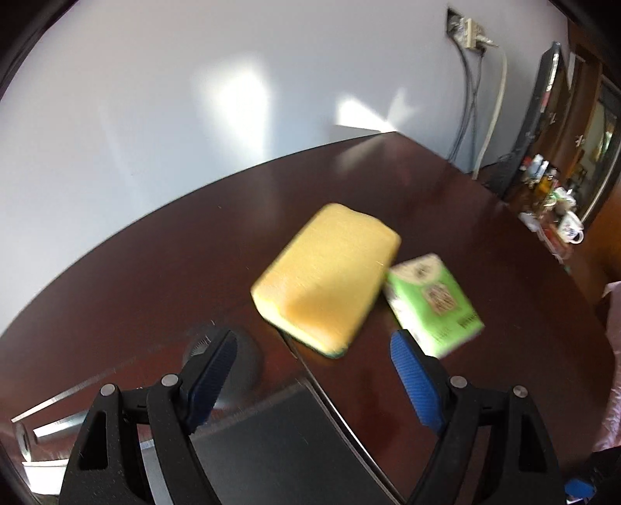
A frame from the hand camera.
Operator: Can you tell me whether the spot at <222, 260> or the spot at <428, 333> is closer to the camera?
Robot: Should be the spot at <428, 333>.
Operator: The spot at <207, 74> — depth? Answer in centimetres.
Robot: Somewhere near 17.3 cm.
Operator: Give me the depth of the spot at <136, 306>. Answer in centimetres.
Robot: I'd estimate 17.3 cm.
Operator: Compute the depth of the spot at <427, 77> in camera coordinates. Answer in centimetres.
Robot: It's 30.8 cm away.
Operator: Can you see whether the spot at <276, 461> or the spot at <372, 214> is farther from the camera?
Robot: That would be the spot at <372, 214>.
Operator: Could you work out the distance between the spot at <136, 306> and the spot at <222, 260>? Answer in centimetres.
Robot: About 9.6 cm.
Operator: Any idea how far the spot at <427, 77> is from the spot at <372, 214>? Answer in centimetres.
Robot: Looks like 35.3 cm.
